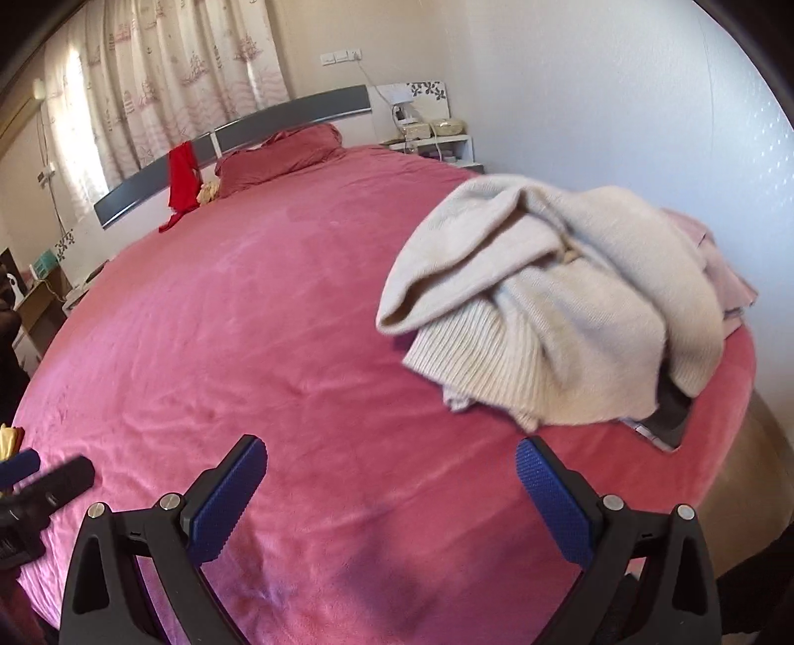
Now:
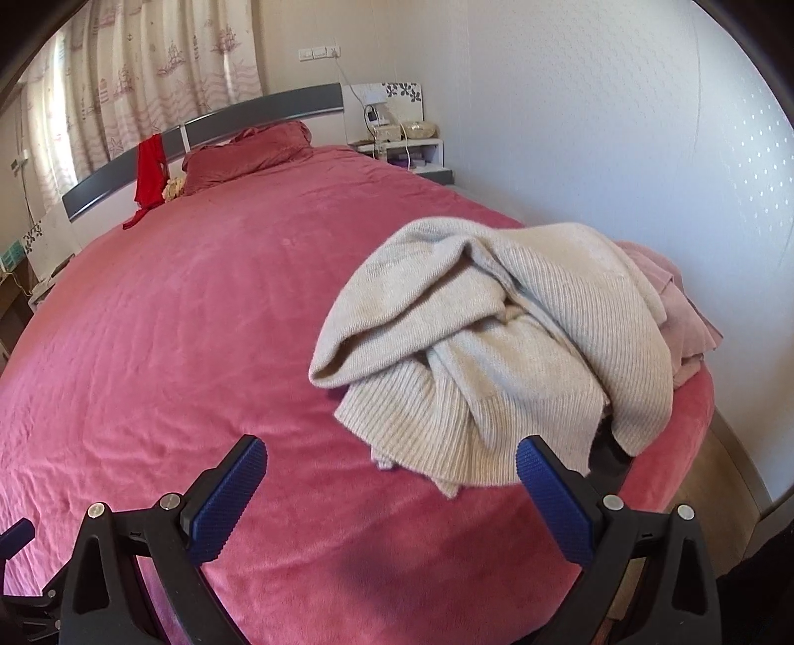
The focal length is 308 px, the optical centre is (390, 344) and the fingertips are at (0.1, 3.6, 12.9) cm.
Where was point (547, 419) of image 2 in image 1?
[615, 348]
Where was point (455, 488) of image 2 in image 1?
[534, 421]
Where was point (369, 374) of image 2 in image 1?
[439, 316]
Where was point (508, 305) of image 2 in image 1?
[565, 249]
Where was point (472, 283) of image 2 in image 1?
[531, 226]
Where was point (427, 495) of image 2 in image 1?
[504, 435]
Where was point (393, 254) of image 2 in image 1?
[452, 210]
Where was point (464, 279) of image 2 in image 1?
[523, 223]
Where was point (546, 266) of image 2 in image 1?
[595, 210]
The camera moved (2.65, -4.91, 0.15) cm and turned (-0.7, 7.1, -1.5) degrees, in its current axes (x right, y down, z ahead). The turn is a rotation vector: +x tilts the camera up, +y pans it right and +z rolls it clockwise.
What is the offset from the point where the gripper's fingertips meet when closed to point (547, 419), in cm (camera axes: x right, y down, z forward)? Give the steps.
Same point in image 1: (615, 348)
Lens distortion: too large to triangulate
Depth by eye ~ 19.0 cm
Right of the camera ~ 11.0 cm
Down from the camera ~ 5.2 cm
Offset = (right, down, depth) - fingertips = (11.0, 5.2, 19.0) - (0.1, 3.6, 12.9) = (10.9, 1.6, 6.1) cm
Would closing now pinch that exact spot? no
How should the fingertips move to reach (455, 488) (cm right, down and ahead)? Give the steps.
Same point in image 1: (534, 421)
Lens distortion: too large to triangulate
Depth by eye ~ 20.6 cm
Right of the camera ~ 4.8 cm
Down from the camera ~ 10.6 cm
Offset = (right, down, depth) - fingertips = (4.8, 10.6, 20.6) - (0.1, 3.6, 12.9) = (4.7, 7.0, 7.7) cm
Would closing now pinch that exact spot? no
